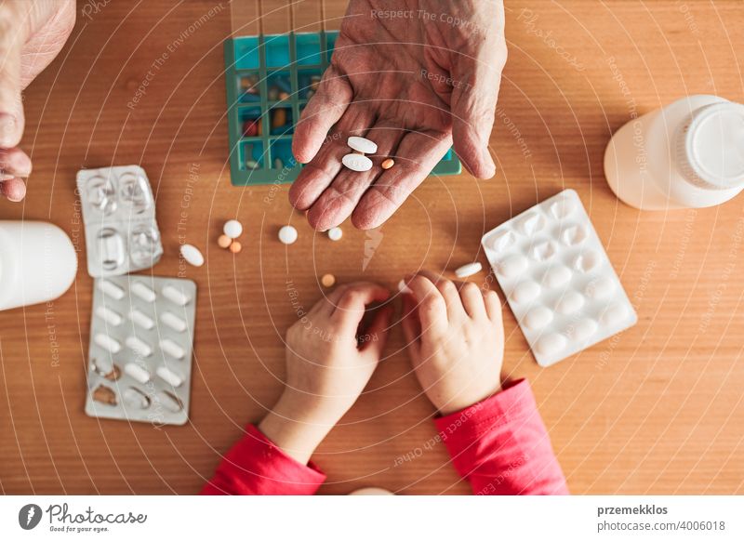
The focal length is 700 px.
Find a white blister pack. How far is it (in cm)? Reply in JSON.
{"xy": [558, 279], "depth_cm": 50.5}
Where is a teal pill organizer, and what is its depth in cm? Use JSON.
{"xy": [277, 102], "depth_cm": 49.8}
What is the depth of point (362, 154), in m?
0.479
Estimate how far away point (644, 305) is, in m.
0.513
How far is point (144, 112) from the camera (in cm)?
52.0
